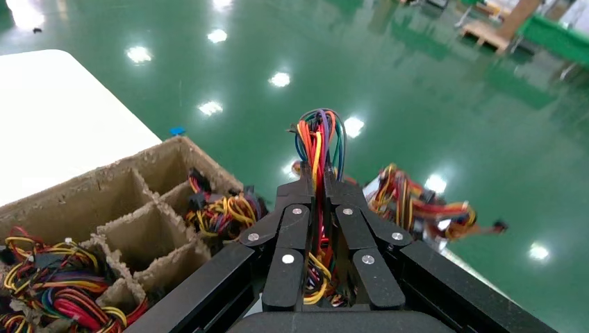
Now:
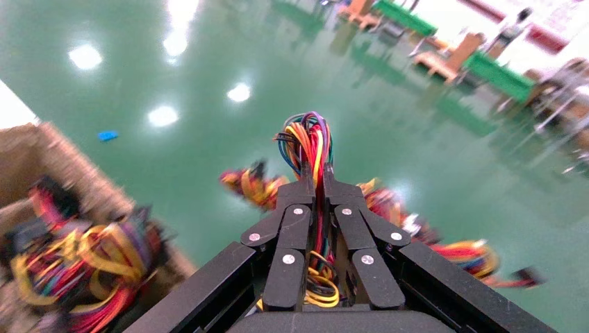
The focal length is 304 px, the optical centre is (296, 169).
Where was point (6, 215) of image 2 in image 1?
[177, 191]
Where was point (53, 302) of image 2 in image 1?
[217, 235]
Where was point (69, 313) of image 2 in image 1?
[222, 243]
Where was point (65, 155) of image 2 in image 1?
[200, 155]
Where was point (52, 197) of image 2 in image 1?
[197, 181]
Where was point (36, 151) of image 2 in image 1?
[181, 154]
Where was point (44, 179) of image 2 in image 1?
[193, 171]
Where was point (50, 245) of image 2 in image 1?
[208, 207]
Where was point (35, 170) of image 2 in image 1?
[177, 165]
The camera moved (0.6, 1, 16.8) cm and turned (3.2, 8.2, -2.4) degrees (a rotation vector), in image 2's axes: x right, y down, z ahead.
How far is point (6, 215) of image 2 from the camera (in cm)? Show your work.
In image 1: (177, 191)
Lens distortion: small
Without the rotation = (177, 191) rotated by (-3.2, -8.2, 2.4) degrees = (121, 204)
Shift in x = 121 − 6 = 115 px
Pixels from centre = 121 − 296 = -175 px
Depth = (focal length × move right − pixels from centre × move ahead) / shift = (304 × 0.6 − (-175) × 16.8) / 115 = (182.4 − (-2940)) / 115 = 3122.4 / 115 = 27.2 cm
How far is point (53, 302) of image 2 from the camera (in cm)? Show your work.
In image 1: (217, 235)
Lens distortion: small
Without the rotation = (217, 235) rotated by (-3.2, -8.2, 2.4) degrees = (164, 252)
Shift in x = 164 − 53 = 111 px
Pixels from centre = 164 − 296 = -132 px
Depth = (focal length × move right − pixels from centre × move ahead) / shift = (304 × 0.6 − (-132) × 16.8) / 111 = (182.4 − (-2217.6)) / 111 = 2400 / 111 = 21.6 cm
